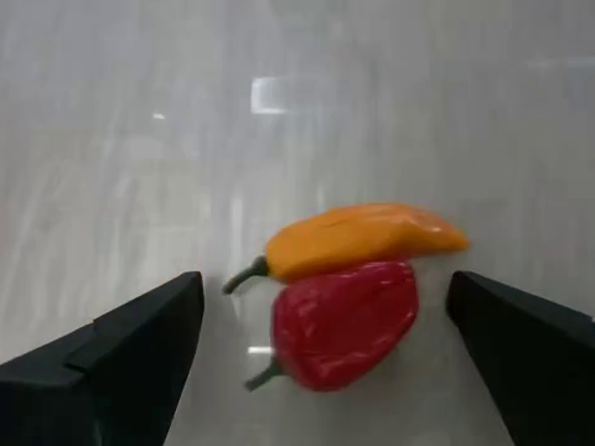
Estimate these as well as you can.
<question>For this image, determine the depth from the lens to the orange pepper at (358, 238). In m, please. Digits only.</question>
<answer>0.098</answer>
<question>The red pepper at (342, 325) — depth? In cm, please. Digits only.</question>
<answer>8.8</answer>
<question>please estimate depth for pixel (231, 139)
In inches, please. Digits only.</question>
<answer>4.8</answer>
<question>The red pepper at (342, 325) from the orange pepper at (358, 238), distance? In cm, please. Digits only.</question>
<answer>2.2</answer>
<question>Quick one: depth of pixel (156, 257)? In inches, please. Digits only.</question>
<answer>4.5</answer>
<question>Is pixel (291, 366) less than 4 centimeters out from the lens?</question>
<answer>no</answer>
